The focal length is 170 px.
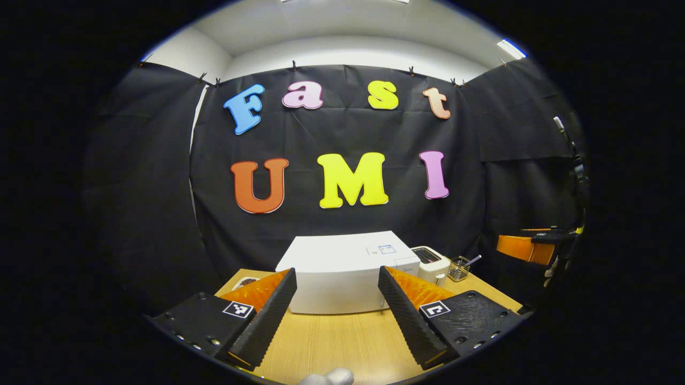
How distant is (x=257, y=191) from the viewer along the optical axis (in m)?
0.74

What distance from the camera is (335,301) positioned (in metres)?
0.39

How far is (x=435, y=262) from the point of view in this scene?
0.46m

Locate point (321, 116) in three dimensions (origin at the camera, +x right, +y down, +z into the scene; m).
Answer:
(-0.091, -0.443, 0.770)

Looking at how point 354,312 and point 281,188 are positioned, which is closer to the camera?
point 354,312

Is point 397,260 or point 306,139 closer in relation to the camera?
point 397,260

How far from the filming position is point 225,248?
710 millimetres

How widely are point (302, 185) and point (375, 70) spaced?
2.980 ft

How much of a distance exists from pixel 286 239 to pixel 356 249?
1.363 ft

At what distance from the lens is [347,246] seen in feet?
1.69

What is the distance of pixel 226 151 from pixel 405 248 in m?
0.90

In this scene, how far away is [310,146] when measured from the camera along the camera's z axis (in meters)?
0.77

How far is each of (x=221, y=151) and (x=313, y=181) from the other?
516 millimetres

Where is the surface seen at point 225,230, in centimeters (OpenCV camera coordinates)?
(-56.7, 20.2, 69.4)

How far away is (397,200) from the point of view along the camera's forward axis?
0.82 metres

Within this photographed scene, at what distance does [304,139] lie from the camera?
76.9 centimetres

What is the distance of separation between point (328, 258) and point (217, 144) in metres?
0.81

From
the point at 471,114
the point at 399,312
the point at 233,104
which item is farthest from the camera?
the point at 471,114

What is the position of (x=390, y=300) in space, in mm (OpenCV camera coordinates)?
(39, 93, 105)

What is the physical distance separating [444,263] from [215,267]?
3.564 ft

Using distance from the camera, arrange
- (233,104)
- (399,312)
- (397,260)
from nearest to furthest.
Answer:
(399,312) → (397,260) → (233,104)

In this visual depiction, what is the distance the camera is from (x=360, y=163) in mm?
802

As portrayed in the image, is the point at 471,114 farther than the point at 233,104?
Yes
